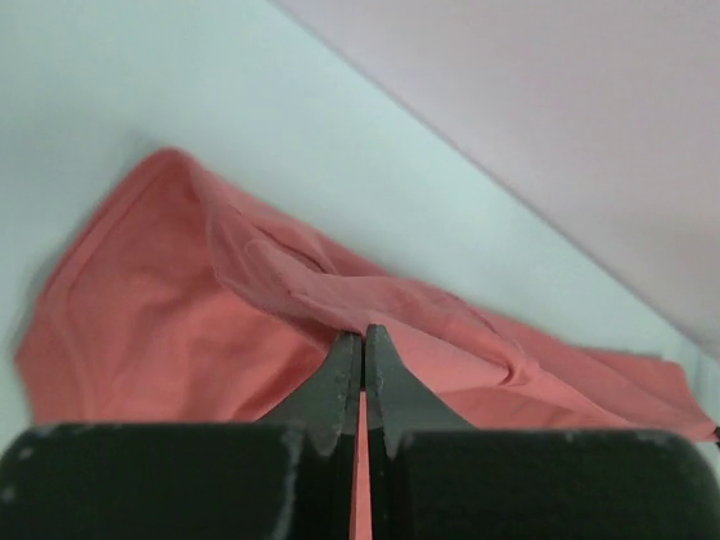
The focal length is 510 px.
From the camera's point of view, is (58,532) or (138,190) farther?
(138,190)

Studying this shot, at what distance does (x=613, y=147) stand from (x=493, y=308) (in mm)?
146

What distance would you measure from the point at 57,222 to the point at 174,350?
7.8 cm

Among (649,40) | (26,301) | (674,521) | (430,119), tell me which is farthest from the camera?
(430,119)

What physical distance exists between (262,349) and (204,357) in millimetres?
31

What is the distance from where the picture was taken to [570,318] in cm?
47.6

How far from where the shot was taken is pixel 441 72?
320 millimetres

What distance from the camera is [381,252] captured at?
0.335 meters

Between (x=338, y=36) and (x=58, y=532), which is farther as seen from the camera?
(x=338, y=36)

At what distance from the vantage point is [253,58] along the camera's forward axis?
290 millimetres

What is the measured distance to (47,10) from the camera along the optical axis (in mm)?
230

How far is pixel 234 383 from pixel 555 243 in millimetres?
332

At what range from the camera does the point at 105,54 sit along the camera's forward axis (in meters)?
0.243

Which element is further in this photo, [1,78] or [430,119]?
[430,119]

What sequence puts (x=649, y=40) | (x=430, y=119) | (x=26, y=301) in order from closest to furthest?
(x=26, y=301) < (x=649, y=40) < (x=430, y=119)

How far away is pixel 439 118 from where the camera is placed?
0.363m

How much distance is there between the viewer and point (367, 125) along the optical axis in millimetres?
336

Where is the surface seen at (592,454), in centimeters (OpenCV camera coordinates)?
(1.5, 1.2, 3.3)

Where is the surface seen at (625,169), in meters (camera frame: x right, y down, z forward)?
(0.191, -0.072, 0.359)

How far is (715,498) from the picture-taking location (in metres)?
0.031

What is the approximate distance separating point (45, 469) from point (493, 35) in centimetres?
30.0

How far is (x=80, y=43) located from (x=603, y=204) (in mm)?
378

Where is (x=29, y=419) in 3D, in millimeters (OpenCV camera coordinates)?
(-139, 63, 212)
